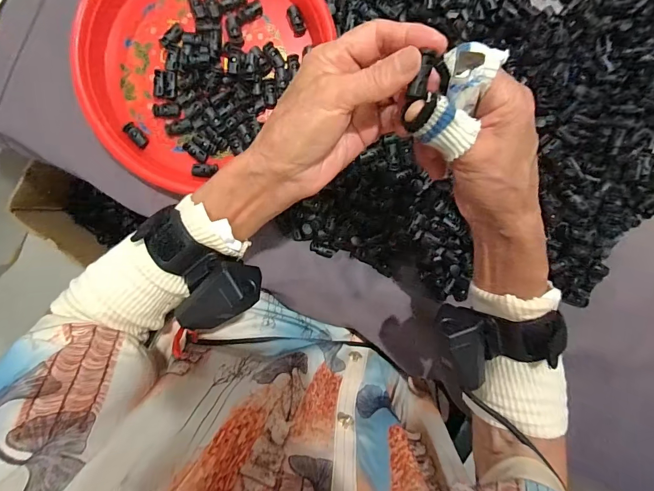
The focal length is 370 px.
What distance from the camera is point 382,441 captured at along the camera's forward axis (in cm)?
30.8

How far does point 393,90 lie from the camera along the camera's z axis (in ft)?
0.703

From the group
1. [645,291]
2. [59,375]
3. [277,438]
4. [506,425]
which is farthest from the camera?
[645,291]

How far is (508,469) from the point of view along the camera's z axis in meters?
0.292

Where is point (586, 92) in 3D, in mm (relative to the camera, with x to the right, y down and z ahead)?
(264, -156, 394)

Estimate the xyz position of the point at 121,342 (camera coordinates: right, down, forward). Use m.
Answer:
(-0.152, 0.071, 0.264)

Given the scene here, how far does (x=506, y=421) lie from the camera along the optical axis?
0.315 meters

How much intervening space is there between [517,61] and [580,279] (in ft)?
0.813

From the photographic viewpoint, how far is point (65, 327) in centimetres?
25.1

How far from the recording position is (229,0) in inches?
14.80

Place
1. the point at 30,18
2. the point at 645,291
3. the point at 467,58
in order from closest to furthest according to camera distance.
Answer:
1. the point at 467,58
2. the point at 30,18
3. the point at 645,291

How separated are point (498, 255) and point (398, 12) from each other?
27.6cm

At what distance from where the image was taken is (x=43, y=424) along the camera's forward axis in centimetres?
19.4

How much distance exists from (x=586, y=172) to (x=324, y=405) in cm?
35.6

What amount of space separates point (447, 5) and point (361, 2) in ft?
0.302

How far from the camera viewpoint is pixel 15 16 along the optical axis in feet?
1.186

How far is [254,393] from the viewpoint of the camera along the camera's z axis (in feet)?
0.879

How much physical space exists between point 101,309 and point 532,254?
0.309 m

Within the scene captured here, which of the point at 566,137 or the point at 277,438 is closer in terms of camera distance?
the point at 277,438

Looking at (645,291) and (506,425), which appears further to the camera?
(645,291)

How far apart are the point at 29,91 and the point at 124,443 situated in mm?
373

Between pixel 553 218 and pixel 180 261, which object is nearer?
pixel 180 261

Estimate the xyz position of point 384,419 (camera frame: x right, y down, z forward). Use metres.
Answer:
(0.050, 0.155, 0.333)
